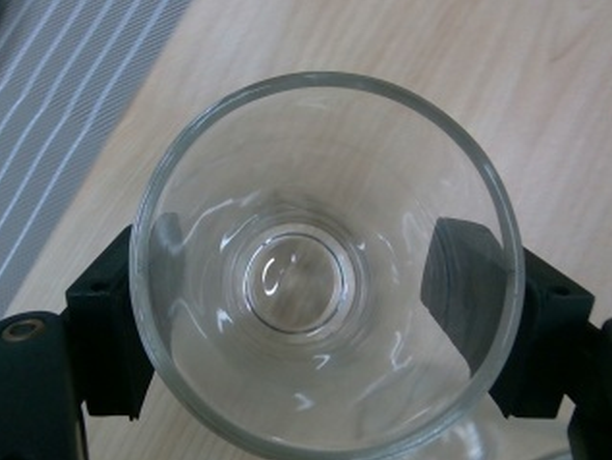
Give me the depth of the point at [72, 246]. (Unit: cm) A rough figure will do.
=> ~19 centimeters
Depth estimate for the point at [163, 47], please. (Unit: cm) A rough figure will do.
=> ~21 centimeters
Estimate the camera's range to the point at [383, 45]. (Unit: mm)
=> ~212 millimeters
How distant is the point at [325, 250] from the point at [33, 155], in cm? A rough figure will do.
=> ~15 centimeters
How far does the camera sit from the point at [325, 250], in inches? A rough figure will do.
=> ~7 inches
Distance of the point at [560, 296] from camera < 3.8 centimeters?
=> nope
